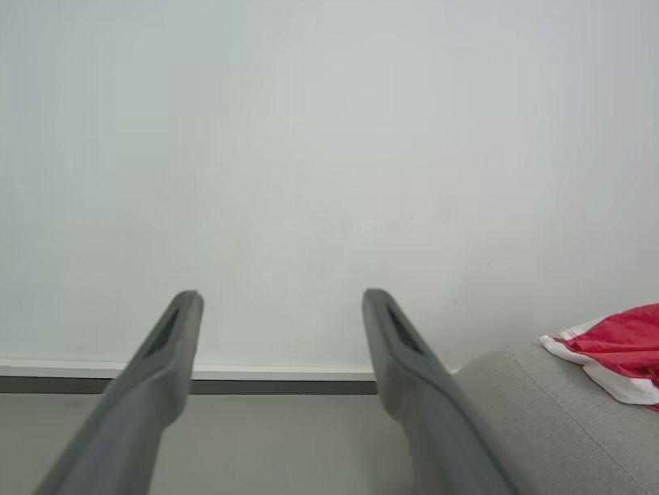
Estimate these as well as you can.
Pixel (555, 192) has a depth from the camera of 78.9 cm.
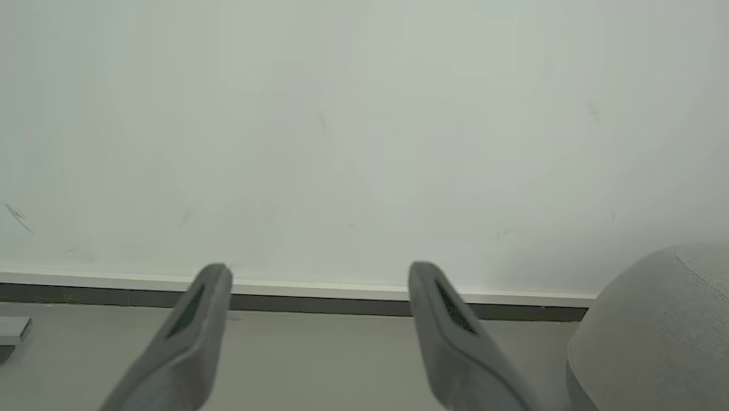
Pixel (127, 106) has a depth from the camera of 60.6 cm.
